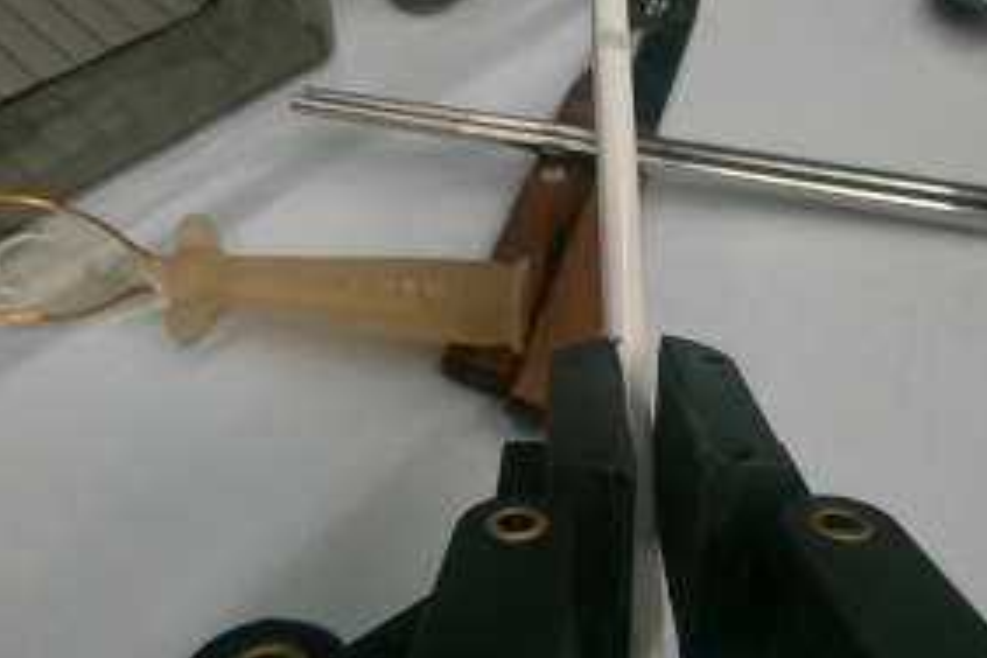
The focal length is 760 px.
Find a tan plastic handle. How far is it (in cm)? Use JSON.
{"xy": [435, 299], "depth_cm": 15.8}
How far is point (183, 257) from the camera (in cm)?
16.3
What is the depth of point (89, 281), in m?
0.173
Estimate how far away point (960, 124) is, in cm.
25.2
